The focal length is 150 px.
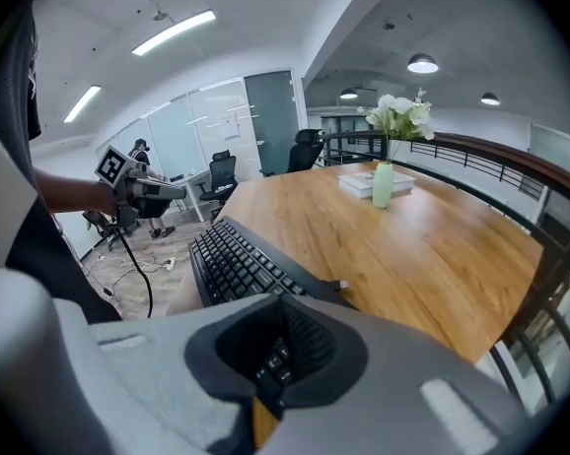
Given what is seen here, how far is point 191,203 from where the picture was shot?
3032 mm

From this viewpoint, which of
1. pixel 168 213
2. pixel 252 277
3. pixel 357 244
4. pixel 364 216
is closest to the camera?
pixel 252 277

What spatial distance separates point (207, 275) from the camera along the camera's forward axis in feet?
0.836

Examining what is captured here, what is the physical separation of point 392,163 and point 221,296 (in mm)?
1238

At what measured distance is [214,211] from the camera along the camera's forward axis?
246.8cm

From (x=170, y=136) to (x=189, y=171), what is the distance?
888mm

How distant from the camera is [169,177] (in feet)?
8.833

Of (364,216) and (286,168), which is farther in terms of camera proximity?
(286,168)

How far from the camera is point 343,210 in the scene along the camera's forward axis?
417 mm

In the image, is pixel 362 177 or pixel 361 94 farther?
pixel 361 94

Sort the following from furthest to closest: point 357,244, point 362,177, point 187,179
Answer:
point 187,179 → point 362,177 → point 357,244

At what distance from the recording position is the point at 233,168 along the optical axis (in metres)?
2.250

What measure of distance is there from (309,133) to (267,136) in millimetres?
1617

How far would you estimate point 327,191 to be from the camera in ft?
1.809

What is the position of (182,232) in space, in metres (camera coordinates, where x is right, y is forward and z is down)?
(-1.659, 2.129, 0.101)

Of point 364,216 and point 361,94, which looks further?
point 361,94

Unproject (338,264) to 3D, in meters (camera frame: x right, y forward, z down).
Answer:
(0.099, 0.263, 0.069)

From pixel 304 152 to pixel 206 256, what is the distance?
57.80 inches

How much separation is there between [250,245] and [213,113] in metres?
3.205

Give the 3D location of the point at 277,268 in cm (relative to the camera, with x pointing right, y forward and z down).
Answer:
(-1.1, 21.9, 6.2)

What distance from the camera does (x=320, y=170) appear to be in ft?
2.736

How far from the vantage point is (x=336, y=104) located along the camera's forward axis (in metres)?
4.168

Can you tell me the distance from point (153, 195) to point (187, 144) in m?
3.220
